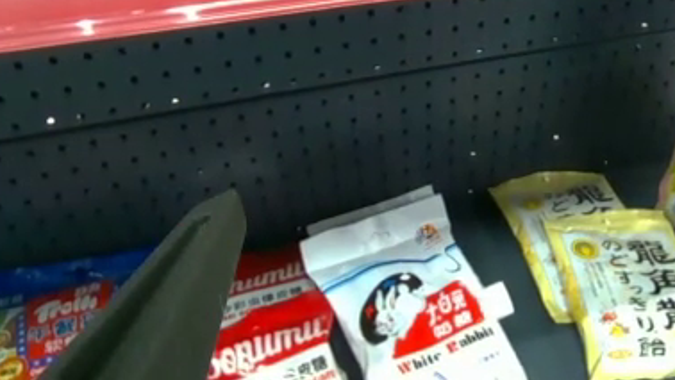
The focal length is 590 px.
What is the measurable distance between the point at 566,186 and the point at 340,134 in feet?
0.85

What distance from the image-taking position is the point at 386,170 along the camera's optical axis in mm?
610

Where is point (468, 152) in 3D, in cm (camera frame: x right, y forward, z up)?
(14.0, 61.4, 3.9)

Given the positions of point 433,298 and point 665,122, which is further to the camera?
point 665,122

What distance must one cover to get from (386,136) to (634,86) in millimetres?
279

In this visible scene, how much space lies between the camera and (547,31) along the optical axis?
0.55m

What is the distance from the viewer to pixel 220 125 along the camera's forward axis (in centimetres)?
54.8

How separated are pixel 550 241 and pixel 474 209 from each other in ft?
0.32

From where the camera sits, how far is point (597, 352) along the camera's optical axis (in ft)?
1.52

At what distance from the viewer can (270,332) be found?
486mm

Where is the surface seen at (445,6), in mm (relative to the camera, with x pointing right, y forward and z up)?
(95, 516, 159)

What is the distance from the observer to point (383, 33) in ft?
1.71

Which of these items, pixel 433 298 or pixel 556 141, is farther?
pixel 556 141

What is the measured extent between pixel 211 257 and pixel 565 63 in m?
0.54

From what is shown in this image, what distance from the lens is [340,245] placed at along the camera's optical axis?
20.99 inches

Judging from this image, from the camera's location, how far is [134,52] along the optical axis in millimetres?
497
